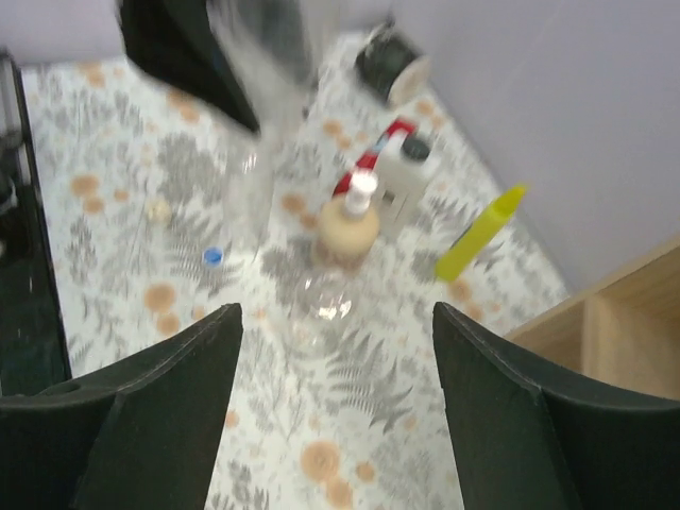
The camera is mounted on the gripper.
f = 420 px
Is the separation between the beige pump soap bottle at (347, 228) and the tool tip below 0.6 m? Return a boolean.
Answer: True
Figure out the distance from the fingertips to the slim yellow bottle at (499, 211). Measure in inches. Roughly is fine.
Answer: That's about 16 in.
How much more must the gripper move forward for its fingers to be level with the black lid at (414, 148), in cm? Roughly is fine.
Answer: About 34 cm, forward only.
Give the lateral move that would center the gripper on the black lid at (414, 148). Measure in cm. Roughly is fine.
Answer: I'd say 9 cm right.
